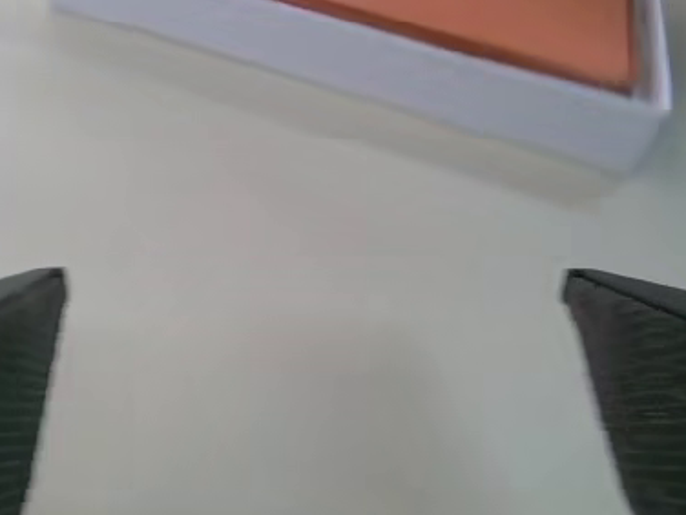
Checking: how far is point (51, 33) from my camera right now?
Looks like 21.5 centimetres.
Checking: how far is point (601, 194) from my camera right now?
Looks like 21.0 centimetres.
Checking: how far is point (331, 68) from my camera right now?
Looks like 20.8 centimetres.
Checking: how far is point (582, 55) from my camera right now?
Looks like 20.1 centimetres.
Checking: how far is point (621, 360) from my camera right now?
Looks like 9.3 centimetres.
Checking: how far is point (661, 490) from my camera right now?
Looks like 8.4 centimetres.
